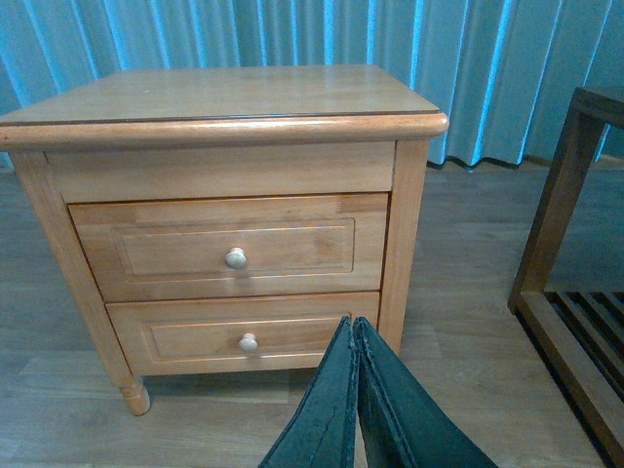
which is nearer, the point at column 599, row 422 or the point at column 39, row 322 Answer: the point at column 599, row 422
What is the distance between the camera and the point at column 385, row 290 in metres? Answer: 0.528 m
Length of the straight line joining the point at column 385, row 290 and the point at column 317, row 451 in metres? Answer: 0.481 m
